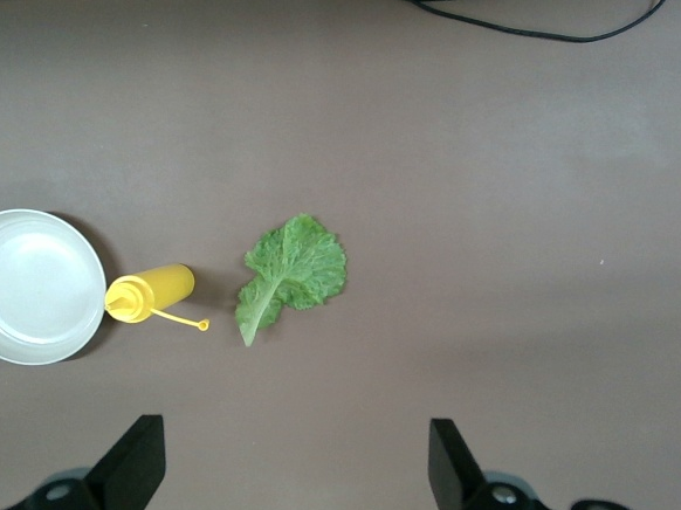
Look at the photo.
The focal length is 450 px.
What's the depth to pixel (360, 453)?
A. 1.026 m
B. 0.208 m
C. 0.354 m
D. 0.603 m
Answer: D
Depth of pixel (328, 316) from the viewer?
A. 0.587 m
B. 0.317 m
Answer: A
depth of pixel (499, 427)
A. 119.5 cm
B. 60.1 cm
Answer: B
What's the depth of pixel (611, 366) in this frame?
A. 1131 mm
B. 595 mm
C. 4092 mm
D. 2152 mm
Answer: B
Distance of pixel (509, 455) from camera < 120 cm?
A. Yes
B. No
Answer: A
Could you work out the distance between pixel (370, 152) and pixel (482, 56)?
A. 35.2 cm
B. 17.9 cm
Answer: B
